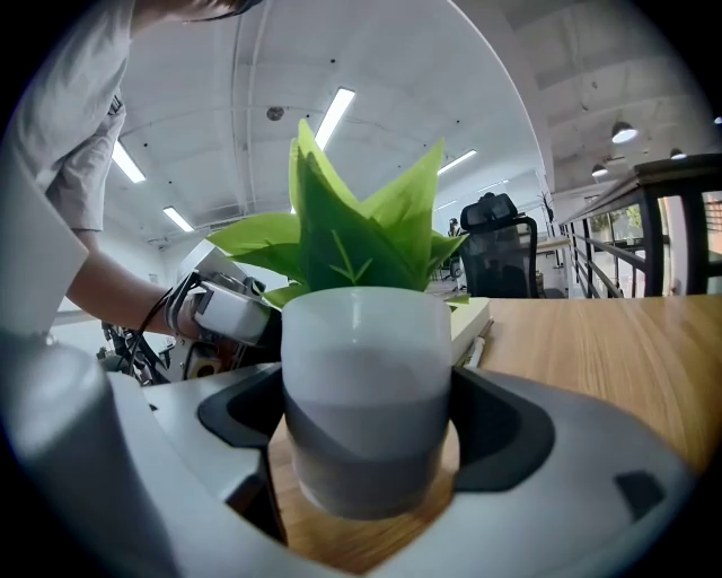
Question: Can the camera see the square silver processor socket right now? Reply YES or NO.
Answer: NO

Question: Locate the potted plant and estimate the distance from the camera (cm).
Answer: (363,373), 6 cm

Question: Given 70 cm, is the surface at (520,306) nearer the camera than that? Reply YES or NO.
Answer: YES

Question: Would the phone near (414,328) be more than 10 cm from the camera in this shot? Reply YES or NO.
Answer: can't see any phone

